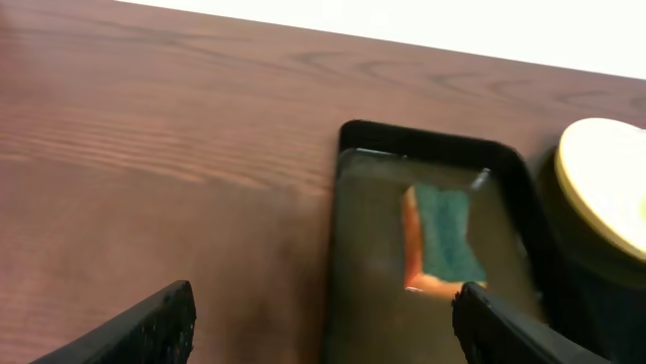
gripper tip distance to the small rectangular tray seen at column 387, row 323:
0.164 m
